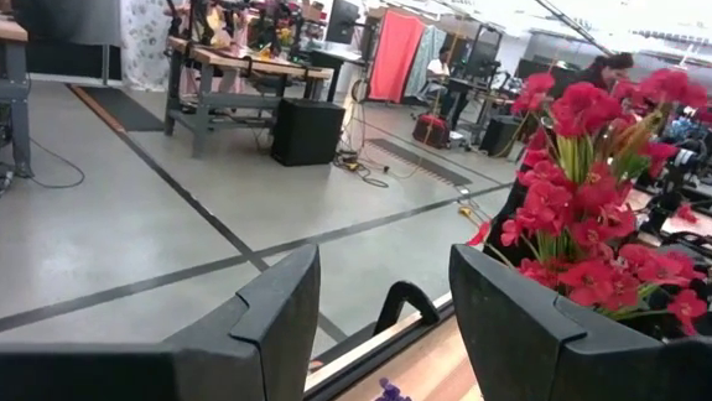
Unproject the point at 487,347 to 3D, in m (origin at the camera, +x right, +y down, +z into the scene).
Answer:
(0.027, 0.031, 0.084)

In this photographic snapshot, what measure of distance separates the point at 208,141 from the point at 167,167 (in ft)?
2.597

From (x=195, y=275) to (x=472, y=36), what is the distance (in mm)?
4486

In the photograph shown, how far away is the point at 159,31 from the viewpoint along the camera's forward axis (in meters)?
4.746

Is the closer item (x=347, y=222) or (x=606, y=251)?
(x=606, y=251)

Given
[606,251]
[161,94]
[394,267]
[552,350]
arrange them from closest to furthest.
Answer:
[552,350] → [606,251] → [394,267] → [161,94]

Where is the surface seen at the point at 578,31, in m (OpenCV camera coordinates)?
(2.585, -1.963, 4.605)

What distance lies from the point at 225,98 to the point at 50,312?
225.5 centimetres

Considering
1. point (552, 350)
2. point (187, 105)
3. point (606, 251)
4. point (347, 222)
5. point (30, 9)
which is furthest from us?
point (30, 9)

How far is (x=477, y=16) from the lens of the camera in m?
4.953

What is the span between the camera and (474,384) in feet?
1.820

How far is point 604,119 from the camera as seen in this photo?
33.8 centimetres

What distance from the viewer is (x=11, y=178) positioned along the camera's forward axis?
2339 mm

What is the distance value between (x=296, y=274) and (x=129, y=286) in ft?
6.609

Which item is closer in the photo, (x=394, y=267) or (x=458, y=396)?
(x=458, y=396)

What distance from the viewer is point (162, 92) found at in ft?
16.490

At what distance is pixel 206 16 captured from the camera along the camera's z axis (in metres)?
3.181

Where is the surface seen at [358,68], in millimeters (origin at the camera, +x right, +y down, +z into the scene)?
(26, -1480, 4477)

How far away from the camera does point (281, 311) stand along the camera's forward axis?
0.068m

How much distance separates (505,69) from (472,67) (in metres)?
0.446

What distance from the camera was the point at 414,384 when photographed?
529mm

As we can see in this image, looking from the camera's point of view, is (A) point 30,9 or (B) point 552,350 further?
(A) point 30,9

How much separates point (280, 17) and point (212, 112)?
1.035 metres
